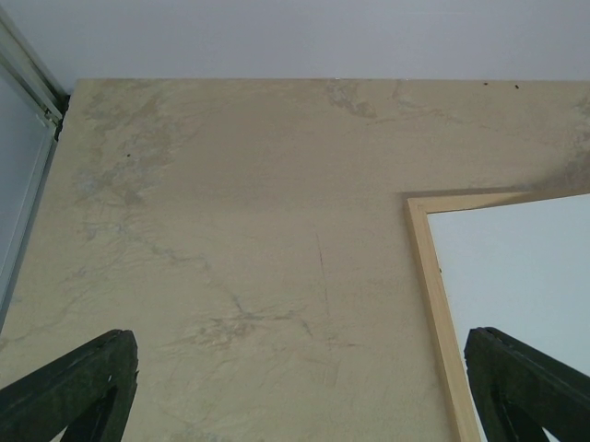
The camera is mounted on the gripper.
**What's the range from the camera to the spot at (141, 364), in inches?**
I'd estimate 11 in.

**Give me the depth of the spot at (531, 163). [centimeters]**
Around 38 cm.

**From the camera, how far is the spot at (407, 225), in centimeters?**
That's 35 cm.

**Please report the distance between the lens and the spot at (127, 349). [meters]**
Estimated at 0.09 m.

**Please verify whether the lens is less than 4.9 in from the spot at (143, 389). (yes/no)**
no

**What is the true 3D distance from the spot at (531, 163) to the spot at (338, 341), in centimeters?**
Somewhere around 28 cm.

